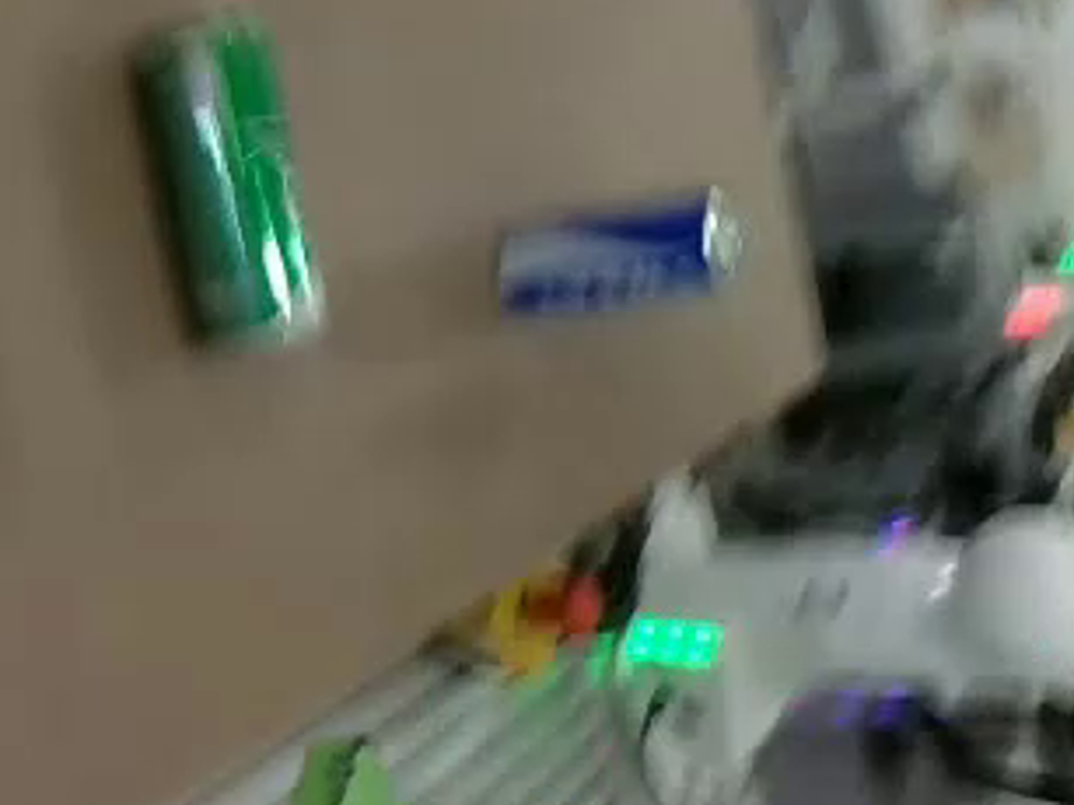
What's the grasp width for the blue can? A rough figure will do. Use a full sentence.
To grasp the blue can, the gripper must open about 5 centimeters.
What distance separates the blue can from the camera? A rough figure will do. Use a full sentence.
Looking through the camera, the blue can is about 66 centimeters away.
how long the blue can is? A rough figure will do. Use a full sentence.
The span of the blue can along its longest direction is 14 centimeters.
